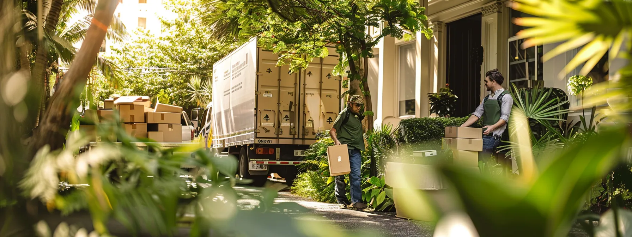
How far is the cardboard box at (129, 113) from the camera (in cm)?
734.0
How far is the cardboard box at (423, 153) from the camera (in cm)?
567.6
